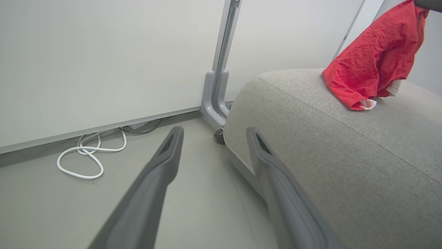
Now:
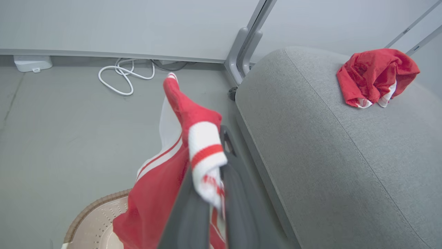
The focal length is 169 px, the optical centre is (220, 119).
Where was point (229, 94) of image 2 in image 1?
[215, 138]
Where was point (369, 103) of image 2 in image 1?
[374, 102]
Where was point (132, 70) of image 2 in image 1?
[99, 146]
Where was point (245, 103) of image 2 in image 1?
[238, 143]
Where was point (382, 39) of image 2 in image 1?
[330, 49]
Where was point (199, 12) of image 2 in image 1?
[161, 66]
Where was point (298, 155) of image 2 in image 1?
[328, 186]
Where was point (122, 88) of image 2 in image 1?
[88, 171]
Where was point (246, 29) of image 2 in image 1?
[212, 72]
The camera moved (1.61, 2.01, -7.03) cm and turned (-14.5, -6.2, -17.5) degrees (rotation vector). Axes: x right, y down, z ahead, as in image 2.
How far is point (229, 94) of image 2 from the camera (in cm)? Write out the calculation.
Match in image 1: (215, 138)
Lens distortion: small
With the camera's turn undone = (215, 138) rotated by (14.5, 6.2, 17.5) degrees = (234, 96)
Disparity in x = 234 - 229 = 5 px, too small to triangulate
Depth by eye ≈ 75.4 cm
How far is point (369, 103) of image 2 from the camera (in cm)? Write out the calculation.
Match in image 1: (374, 102)
Lens distortion: too large to triangulate
Depth by eye ≈ 32.3 cm
